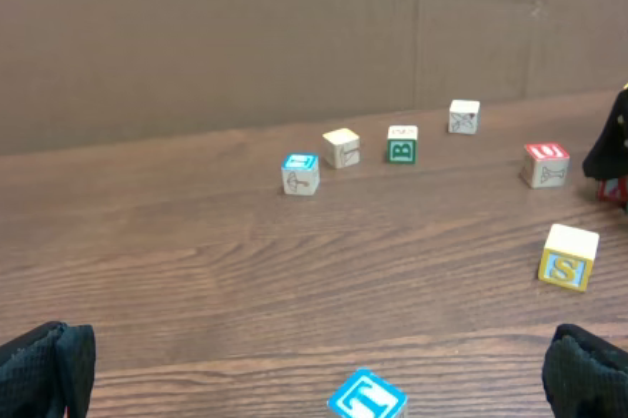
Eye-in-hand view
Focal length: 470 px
the depth move for the blue-faced cube near column 366, row 404 to reach the pale cube near column 341, row 140, relative to the camera, is farther
depth from camera, the blue-faced cube near column 366, row 404 vs the green-marked cube near column 401, row 133: closer
The vertical direction in the image that takes the gripper away from the blue-faced cube near column 366, row 404 is up.
To align with the gripper, the blue-faced cube near column 366, row 404 must be shifted in the image frame to the left.
